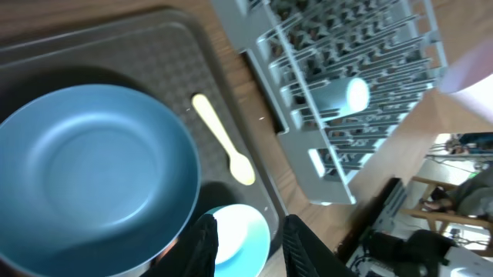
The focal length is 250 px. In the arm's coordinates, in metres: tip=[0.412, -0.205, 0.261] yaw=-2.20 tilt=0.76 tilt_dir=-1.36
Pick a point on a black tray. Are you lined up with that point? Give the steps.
Black tray: at (146, 52)
Spot straight below the gripper: (135, 178)
Gap right in the picture ≈ 0.006 m
Gap up in the picture ≈ 0.168 m
Picture right, in the arm's axes = (cos(yaw), sin(yaw)) = (cos(-2.20), sin(-2.20)) = (-0.589, -0.808)
Picture up, in the arm's axes = (-sin(yaw), cos(yaw)) = (0.808, -0.589)
Move = gap right × picture right + gap up × picture up = 0.006 × (-0.589, -0.808) + 0.168 × (0.808, -0.589) = (0.132, -0.104) m
Target = tip + move = (0.412, -0.205) + (0.132, -0.104) = (0.544, -0.309) m
Length of the move = √(0.132² + (-0.104)²) = 0.168 m
Lined up (within 0.02 m)? 0.168 ≥ 0.02, so no
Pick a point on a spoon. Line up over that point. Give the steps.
Spoon: at (242, 171)
Spot straight below the gripper: (135, 178)
Gap right in the picture ≈ 0.156 m
Gap up in the picture ≈ 0.006 m
Picture right, in the arm's axes = (cos(yaw), sin(yaw)) = (cos(-2.20), sin(-2.20)) = (-0.589, -0.808)
Picture up, in the arm's axes = (-sin(yaw), cos(yaw)) = (0.808, -0.589)
Move = gap right × picture right + gap up × picture up = 0.156 × (-0.589, -0.808) + 0.006 × (0.808, -0.589) = (-0.087, -0.130) m
Target = tip + move = (0.412, -0.205) + (-0.087, -0.130) = (0.325, -0.335) m
Length of the move = √((-0.087)² + (-0.130)²) = 0.156 m
Lined up before moving (within 0.02 m)? 0.156 ≥ 0.02, so no
